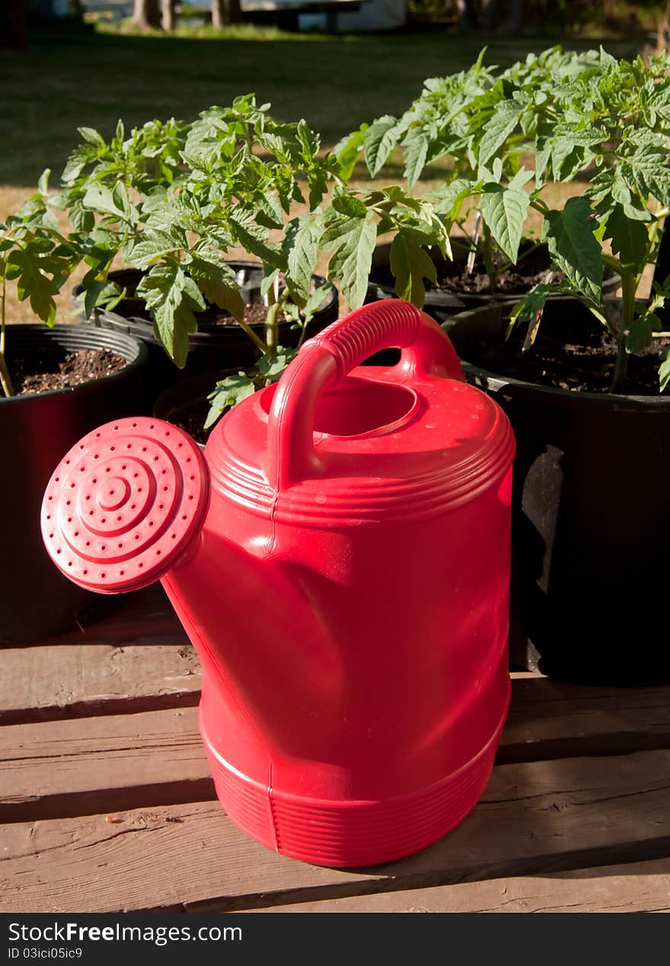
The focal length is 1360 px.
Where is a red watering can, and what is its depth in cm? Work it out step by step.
Location: (324, 581)
Endpoints: (282, 377), (390, 860)
Size in pixels = √((390 − 282)² + (860 − 377)²) = 495 px
Actual size ≈ 32.5 cm
Depth = focal length × actual size / size in pixels = 1360 × 32.5 / 495 = 89.3 cm
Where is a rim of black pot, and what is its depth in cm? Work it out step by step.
Location: (214, 327)
Endpoints: (72, 298), (337, 294)
Size in pixels = √((337 − 72)² + (298 − 294)²) = 265 px
Actual size ≈ 27.1 cm
Depth = focal length × actual size / size in pixels = 1360 × 27.1 / 265 = 139.1 cm
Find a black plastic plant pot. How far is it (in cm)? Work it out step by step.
Location: (207, 336)
Endpoints: (81, 317), (336, 317)
Size in pixels = 336 − 81 = 255 px
Actual size ≈ 25.1 cm
Depth = focal length × actual size / size in pixels = 1360 × 25.1 / 255 = 133.9 cm
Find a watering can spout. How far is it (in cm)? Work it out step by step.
Location: (196, 562)
Endpoints: (74, 446), (323, 707)
Size in pixels = √((323 − 74)² + (707 − 446)²) = 361 px
Actual size ≈ 22.4 cm
Depth = focal length × actual size / size in pixels = 1360 × 22.4 / 361 = 84.4 cm
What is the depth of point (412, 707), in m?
0.92
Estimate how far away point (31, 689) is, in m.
1.11
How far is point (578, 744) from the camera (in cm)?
106.1
